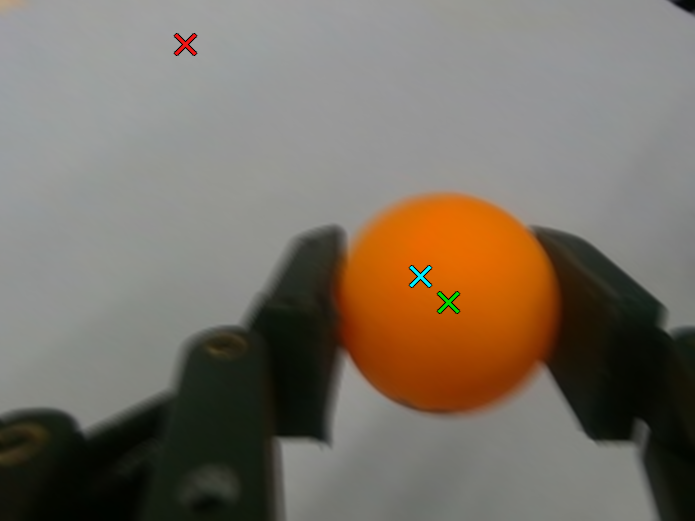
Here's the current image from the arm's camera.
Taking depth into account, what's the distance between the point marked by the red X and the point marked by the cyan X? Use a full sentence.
The distance of the point marked by the red X from the point marked by the cyan X is about 22.7 cm.
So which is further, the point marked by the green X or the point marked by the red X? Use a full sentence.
In terms of distance to the camera, between the point marked by the green X and the point marked by the red X the larger belongs to the point marked by the red X.
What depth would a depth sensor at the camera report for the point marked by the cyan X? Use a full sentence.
The point marked by the cyan X lies at roughly 8.2 cm from the camera.
